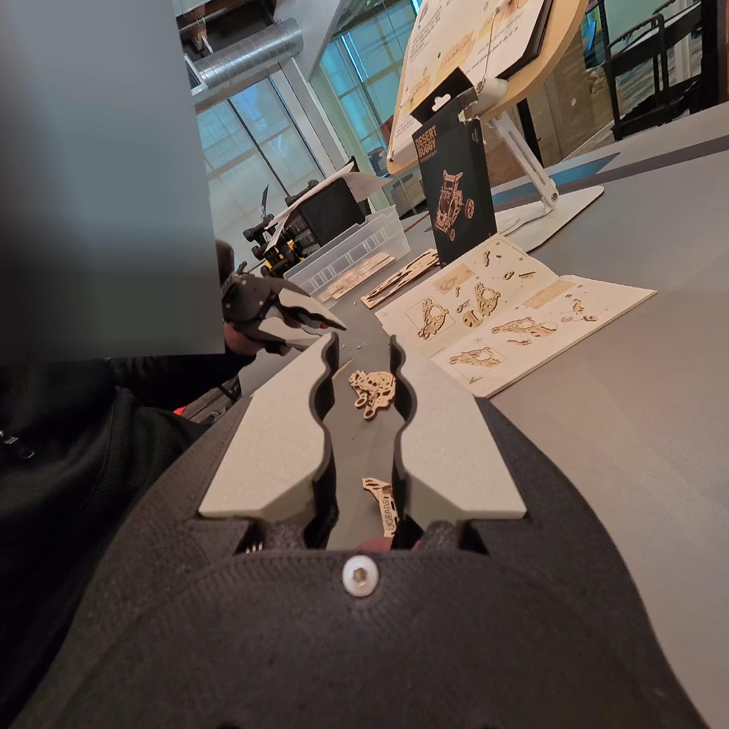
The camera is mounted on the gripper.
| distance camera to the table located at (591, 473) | 5.9 in |
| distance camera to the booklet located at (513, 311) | 11.3 in |
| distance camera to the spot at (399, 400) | 4.2 in |
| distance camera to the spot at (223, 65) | 145.2 in |
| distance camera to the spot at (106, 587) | 2.0 in |
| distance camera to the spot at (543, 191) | 15.7 in |
